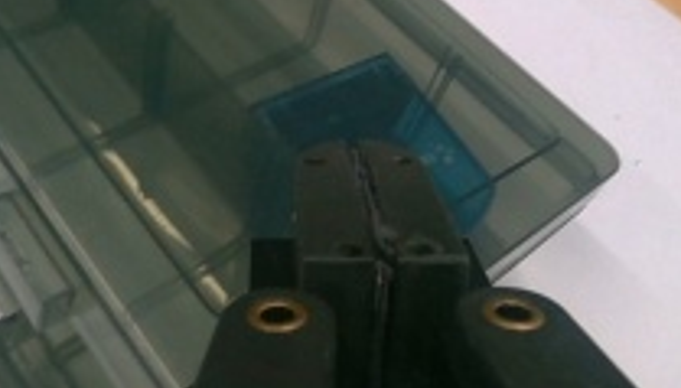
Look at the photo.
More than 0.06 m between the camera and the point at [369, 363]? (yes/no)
yes
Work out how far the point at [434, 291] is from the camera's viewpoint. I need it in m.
Close to 0.081 m.
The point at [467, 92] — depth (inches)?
It's roughly 7.7 in from the lens.
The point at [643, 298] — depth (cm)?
The depth is 21.7 cm.
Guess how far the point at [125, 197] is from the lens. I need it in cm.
It's 18.6 cm away.
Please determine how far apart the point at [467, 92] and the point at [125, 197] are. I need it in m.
Around 0.097 m.
